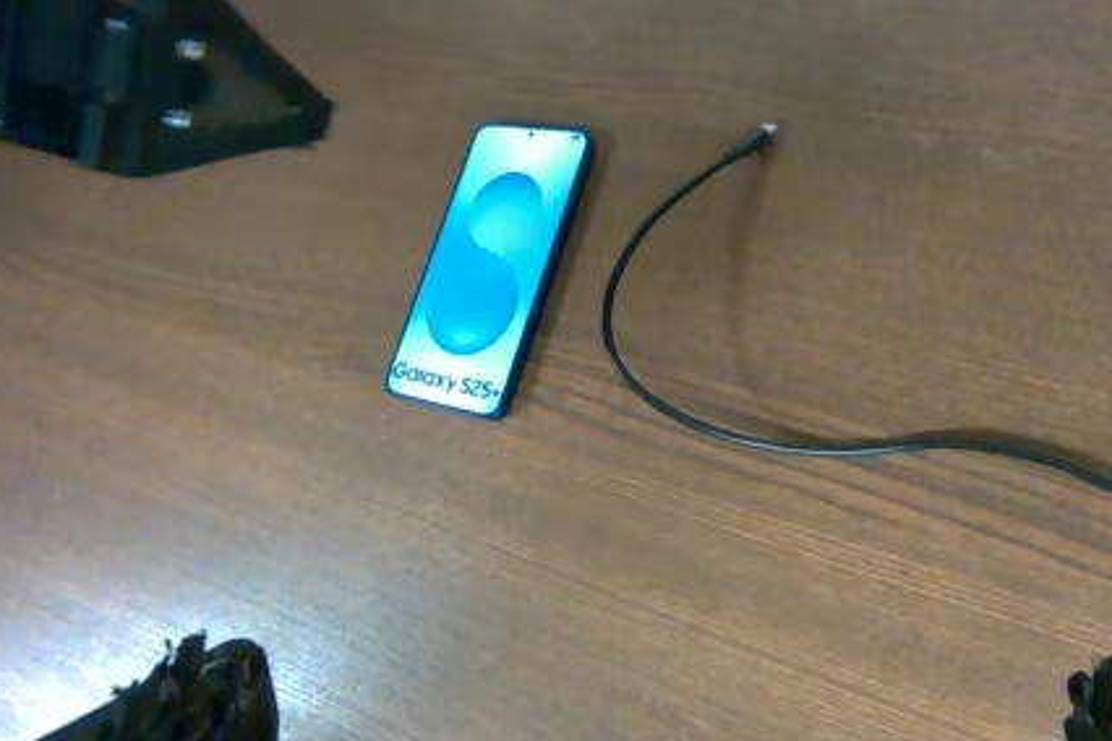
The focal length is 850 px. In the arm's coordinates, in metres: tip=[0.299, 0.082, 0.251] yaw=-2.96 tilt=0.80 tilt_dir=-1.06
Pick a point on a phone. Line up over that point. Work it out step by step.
Phone: pixel (460, 358)
Spot straight below the gripper: (897, 669)
Gap right in the image: about -0.206 m
Gap up in the image: about 0.148 m
Image right, in the arm's axes = (cos(yaw), sin(yaw)) = (cos(-2.96), sin(-2.96)) = (-0.984, -0.181)
Image up, in the arm's axes = (-sin(yaw), cos(yaw)) = (0.181, -0.984)
Move = gap right * image right + gap up * image up = -0.206 * (-0.984, -0.181) + 0.148 * (0.181, -0.984) = (0.229, -0.108) m
New position = tip + move = (0.299, 0.082) + (0.229, -0.108) = (0.528, -0.026) m
Length of the move = sqrt(0.229^2 + (-0.108)^2) = 0.253 m
Lined up before the move (within 0.02 m)? 0.253 >= 0.02, so no
